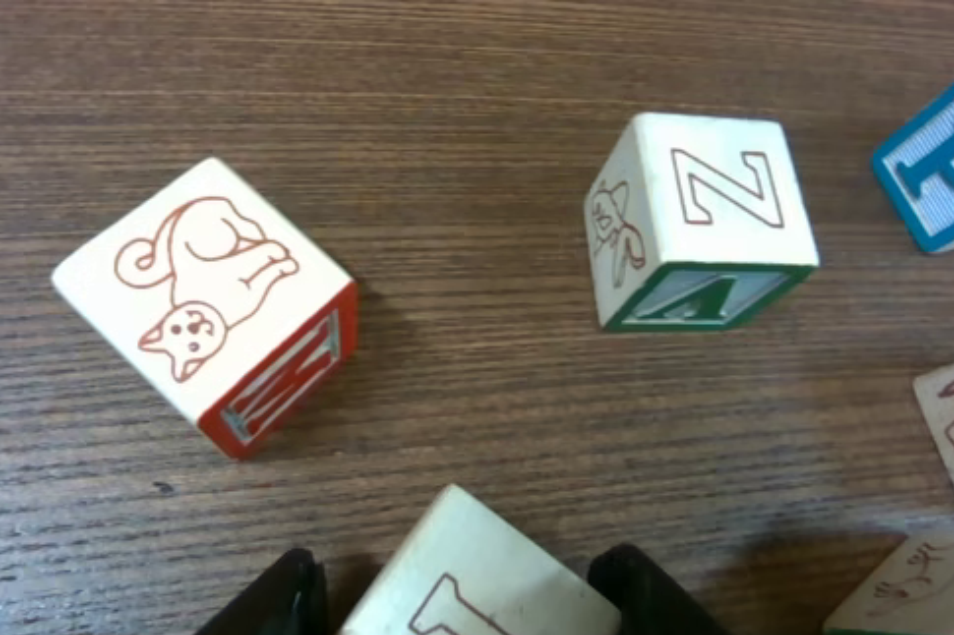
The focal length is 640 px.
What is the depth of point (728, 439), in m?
0.129
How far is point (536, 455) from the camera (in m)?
0.121
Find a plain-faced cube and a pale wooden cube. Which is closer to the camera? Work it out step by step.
Plain-faced cube: at (697, 223), depth ≈ 10.9 cm
Pale wooden cube: at (478, 628), depth ≈ 7.9 cm
Depths: 7.9 < 10.9
Closer: pale wooden cube
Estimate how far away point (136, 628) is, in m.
0.101
